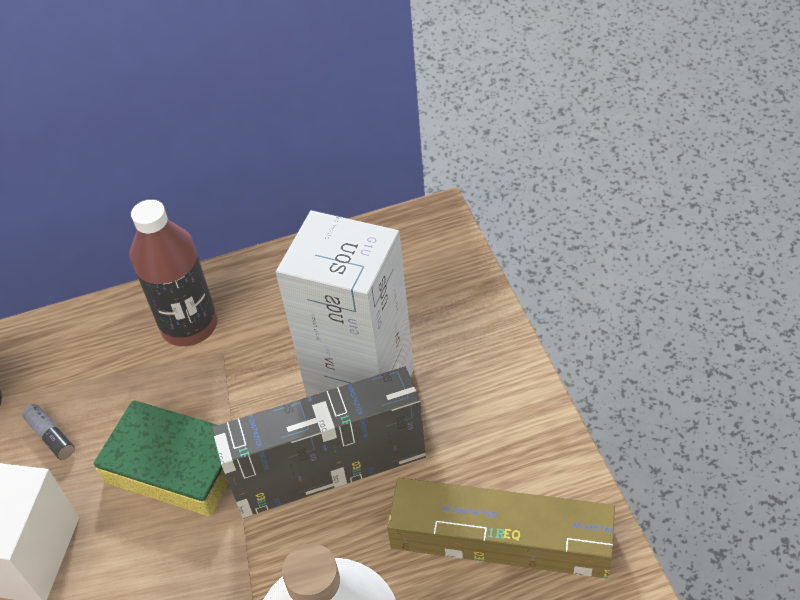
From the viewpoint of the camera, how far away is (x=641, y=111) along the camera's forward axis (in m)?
2.384

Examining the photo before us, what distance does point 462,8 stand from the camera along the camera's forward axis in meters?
2.675

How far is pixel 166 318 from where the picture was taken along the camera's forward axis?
1041 millimetres

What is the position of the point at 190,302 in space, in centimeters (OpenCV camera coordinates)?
(-20.4, 0.2, 103.0)

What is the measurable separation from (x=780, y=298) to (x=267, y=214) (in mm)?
1118

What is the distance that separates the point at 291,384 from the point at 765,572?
1.005 metres

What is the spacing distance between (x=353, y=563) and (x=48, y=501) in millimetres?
366

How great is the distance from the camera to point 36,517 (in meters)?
0.877

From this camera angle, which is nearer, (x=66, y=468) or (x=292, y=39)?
(x=66, y=468)

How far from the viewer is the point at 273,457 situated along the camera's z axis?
0.888m

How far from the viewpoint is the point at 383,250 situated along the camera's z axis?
868mm

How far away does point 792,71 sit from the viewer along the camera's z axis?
243.3 centimetres

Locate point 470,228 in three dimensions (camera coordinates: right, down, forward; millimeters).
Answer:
(77, -78, 1149)

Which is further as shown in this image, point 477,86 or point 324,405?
point 477,86

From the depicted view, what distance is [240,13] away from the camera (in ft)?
3.727

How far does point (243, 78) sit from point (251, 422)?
1.544 ft

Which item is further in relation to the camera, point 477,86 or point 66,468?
point 477,86
